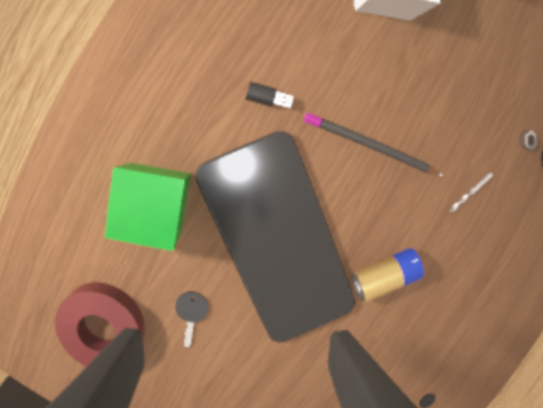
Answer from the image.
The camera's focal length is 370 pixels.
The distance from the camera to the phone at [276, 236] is 26cm.
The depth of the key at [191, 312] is 27cm.
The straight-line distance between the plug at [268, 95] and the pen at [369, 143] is 8cm.
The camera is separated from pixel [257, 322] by 28cm.
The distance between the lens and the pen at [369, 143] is 26cm.
